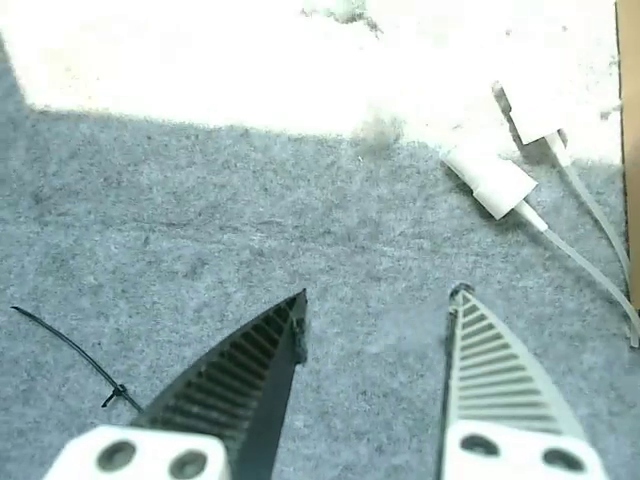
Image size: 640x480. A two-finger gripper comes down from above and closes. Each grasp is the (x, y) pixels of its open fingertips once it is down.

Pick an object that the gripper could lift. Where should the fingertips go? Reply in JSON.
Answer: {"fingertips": [[449, 127], [520, 233]]}

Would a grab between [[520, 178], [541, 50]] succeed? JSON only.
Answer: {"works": false, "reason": "blocked"}

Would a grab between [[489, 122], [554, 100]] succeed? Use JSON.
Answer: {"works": true}

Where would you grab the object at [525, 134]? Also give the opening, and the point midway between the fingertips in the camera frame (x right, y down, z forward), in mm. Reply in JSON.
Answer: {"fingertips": [[481, 122], [560, 96]], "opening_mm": 37, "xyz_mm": [95, -61, 214]}

